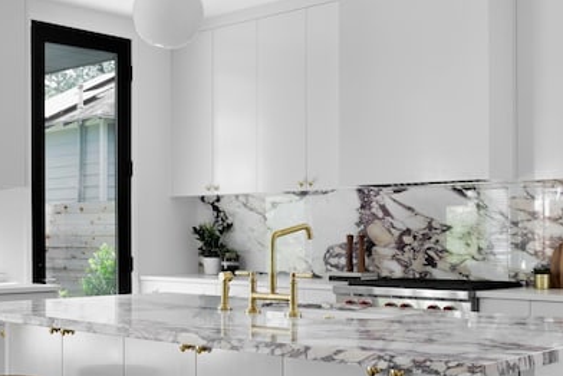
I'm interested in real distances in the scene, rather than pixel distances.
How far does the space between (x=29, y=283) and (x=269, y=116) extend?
1.89 metres

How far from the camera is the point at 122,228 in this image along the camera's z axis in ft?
20.6

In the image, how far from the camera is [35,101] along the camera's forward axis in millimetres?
5780

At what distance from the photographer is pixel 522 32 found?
4.99m

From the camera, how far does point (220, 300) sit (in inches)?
139

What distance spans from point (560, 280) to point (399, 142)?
115 centimetres

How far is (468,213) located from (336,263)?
3.28 feet

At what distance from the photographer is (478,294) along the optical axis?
4.68 meters

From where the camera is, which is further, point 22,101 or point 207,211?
point 207,211

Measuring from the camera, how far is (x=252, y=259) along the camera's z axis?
6.50 m

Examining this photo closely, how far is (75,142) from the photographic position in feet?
19.7

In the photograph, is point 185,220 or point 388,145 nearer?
point 388,145

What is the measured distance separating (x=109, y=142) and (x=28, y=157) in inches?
35.2

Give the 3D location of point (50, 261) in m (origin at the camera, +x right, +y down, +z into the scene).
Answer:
(-1.51, 0.48, 5.84)

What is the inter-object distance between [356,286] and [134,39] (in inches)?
98.1

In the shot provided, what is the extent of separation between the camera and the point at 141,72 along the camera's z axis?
6.43 metres

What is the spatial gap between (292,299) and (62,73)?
11.4 feet

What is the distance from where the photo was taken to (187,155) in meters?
6.51

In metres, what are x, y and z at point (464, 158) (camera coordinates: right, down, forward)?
(0.98, -0.15, 4.93)

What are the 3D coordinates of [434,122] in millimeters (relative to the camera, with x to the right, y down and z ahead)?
(837, -357, 5073)

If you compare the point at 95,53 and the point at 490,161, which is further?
the point at 95,53
